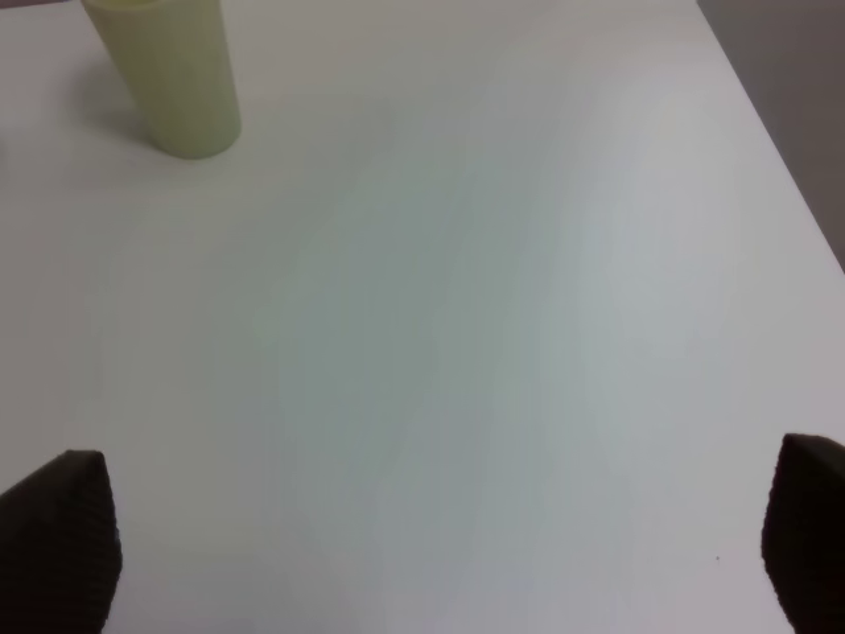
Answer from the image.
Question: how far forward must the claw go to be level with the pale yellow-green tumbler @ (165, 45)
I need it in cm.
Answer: 34.9 centimeters

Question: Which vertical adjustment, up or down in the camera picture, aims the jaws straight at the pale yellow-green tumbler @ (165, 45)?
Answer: up

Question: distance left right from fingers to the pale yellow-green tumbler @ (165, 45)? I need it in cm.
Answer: 12.7 centimeters left

